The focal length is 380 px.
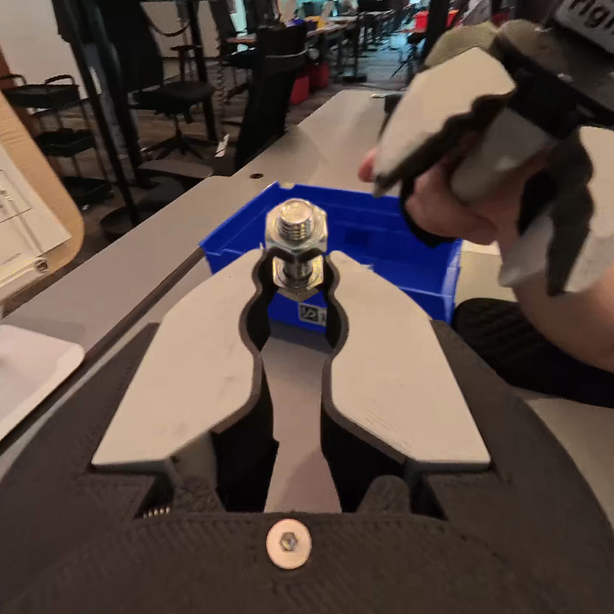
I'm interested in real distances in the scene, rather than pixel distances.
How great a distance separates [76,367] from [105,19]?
8.873ft

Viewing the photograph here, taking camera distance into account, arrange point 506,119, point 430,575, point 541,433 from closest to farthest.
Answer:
point 430,575 → point 541,433 → point 506,119

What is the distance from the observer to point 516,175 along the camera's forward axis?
188 mm

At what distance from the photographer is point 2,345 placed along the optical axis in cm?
45.7

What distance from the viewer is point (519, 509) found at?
6.0 cm

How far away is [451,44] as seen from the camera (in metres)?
0.152

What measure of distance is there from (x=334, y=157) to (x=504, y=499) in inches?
42.76

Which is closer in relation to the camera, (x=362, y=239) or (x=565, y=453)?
(x=565, y=453)

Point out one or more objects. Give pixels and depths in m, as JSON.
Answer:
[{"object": "blue bin", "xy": [387, 244], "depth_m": 0.570}, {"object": "bolt", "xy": [295, 259], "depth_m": 0.104}]

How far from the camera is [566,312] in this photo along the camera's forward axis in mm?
358

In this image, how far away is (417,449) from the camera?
0.222 ft

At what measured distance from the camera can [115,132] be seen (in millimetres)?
2586

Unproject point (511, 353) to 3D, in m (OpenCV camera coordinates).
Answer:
(0.220, 0.047, 0.416)

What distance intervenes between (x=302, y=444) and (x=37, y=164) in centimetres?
37.5

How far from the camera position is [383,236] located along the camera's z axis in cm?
56.5

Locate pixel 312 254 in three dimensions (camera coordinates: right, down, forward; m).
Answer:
(0.001, -0.015, 0.105)

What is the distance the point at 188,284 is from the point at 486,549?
542 millimetres
